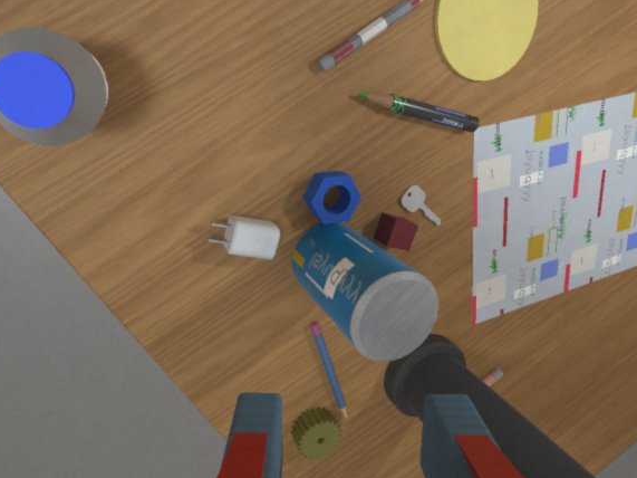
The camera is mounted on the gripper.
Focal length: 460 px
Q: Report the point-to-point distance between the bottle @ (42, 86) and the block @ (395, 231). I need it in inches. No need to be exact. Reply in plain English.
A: Best guess: 11 inches.
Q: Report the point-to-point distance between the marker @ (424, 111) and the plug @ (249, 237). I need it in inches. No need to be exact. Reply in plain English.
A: Best guess: 7 inches.
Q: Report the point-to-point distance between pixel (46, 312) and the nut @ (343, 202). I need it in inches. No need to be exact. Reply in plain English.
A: Best guess: 40 inches.
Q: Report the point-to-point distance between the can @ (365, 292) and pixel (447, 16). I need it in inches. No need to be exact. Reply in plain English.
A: Best guess: 9 inches.
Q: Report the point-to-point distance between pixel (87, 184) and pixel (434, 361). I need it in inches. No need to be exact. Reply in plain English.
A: Best guess: 14 inches.
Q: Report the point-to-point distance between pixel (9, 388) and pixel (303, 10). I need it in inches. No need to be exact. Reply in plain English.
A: Best guess: 48 inches.
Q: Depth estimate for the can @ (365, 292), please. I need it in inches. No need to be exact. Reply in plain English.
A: About 11 inches from the camera.
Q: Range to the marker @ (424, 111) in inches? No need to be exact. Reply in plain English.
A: 15 inches or so.
